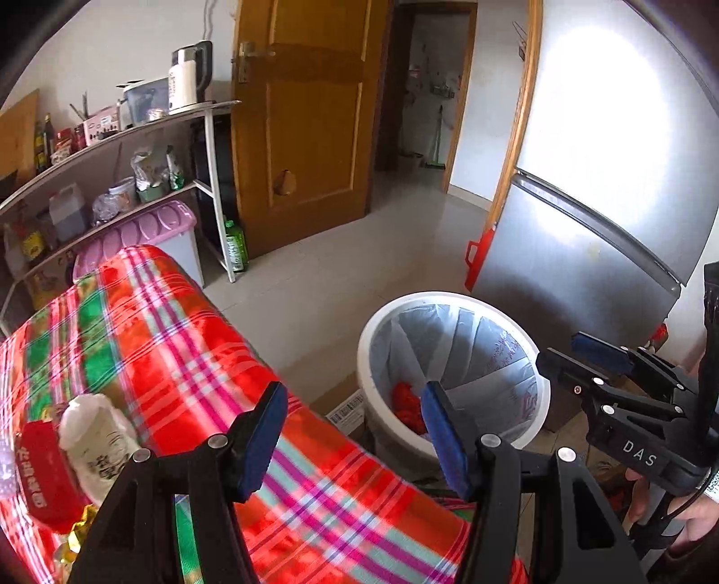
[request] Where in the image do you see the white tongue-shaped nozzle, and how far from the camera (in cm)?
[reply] I can't tell, because I don't see any white tongue-shaped nozzle.
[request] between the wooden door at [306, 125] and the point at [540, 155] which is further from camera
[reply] the wooden door at [306, 125]
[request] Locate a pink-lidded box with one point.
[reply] [144, 228]
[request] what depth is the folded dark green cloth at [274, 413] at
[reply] I don't see the folded dark green cloth anywhere in the frame.
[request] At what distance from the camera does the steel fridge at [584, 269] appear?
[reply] around 43.3 cm
